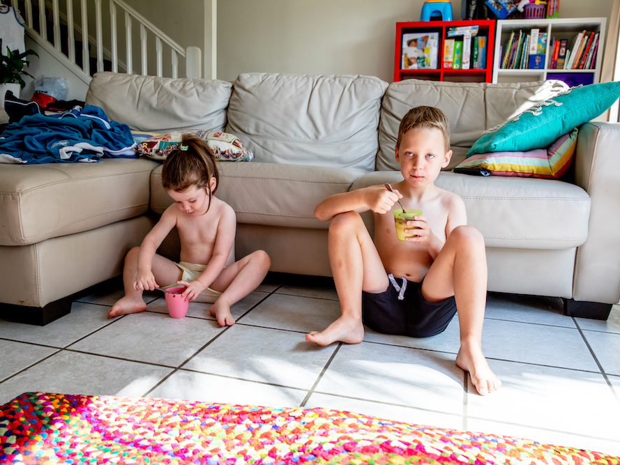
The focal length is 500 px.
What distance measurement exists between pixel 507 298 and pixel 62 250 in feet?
5.17

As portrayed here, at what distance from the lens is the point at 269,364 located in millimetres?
1280

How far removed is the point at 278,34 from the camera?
15.4 ft

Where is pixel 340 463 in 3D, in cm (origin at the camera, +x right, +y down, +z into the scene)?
(5, 35, 76)

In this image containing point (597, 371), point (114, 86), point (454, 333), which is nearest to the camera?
point (597, 371)

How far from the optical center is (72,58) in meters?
4.20

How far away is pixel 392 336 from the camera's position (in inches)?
59.0

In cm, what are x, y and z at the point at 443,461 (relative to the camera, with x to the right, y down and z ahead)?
(21, 35, 77)

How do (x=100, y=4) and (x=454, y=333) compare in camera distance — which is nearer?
(x=454, y=333)

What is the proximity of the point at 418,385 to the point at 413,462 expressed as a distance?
17.8 inches

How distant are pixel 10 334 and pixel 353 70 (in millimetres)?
3873

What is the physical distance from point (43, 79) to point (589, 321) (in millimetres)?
4131

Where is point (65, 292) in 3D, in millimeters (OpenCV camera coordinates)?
(-767, 188, 1552)

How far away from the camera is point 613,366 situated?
4.35ft

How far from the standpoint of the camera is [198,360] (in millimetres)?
1299

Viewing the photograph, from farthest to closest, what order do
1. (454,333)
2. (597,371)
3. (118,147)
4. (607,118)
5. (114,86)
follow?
1. (607,118)
2. (114,86)
3. (118,147)
4. (454,333)
5. (597,371)

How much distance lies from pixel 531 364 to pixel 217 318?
35.5 inches

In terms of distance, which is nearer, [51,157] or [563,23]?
[51,157]

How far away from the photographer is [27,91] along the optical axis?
14.2 feet

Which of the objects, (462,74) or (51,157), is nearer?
(51,157)

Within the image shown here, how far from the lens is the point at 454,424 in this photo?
40.7 inches

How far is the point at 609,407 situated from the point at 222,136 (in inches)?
66.2

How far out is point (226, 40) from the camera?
4.82 metres
